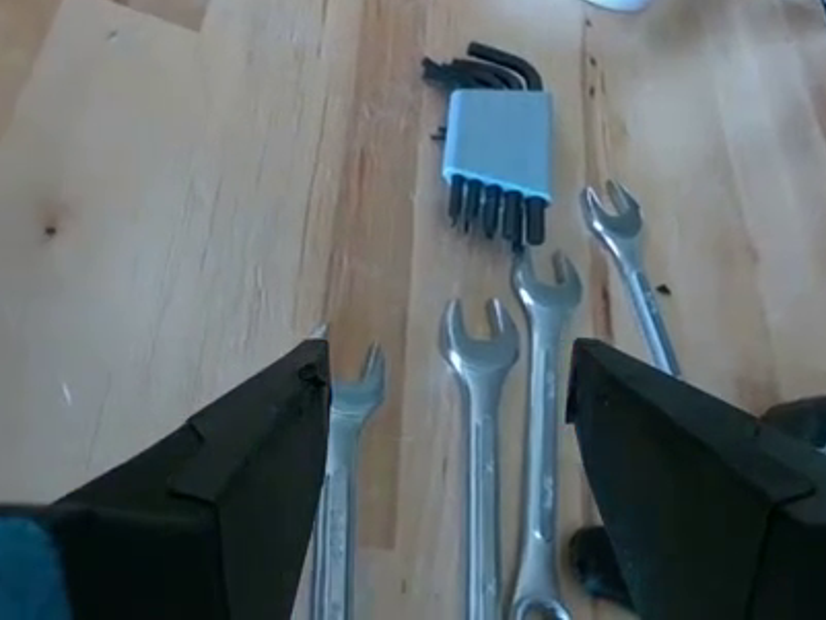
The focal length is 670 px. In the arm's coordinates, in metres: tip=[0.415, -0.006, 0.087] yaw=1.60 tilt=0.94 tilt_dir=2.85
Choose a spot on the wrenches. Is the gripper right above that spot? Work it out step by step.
Wrenches: pixel (483, 421)
Where the gripper would land: (304, 482)
Gap right in the picture ≈ 0.057 m
Gap up in the picture ≈ 0.022 m
Picture right, in the arm's axes = (cos(yaw), sin(yaw)) = (cos(1.60), sin(1.60)) = (-0.029, 1.000)
Picture up, in the arm's axes = (-sin(yaw), cos(yaw)) = (-1.000, -0.029)
Move = gap right · picture right + gap up · picture up = 0.057 · (-0.029, 1.000) + 0.022 · (-1.000, -0.029) = (-0.024, 0.056) m
Goal = tip + move = (0.415, -0.006) + (-0.024, 0.056) = (0.391, 0.050) m
Distance to move = √((-0.024)² + 0.056²) = 0.061 m
Lined up (within 0.02 m)? 0.061 ≥ 0.02, so no
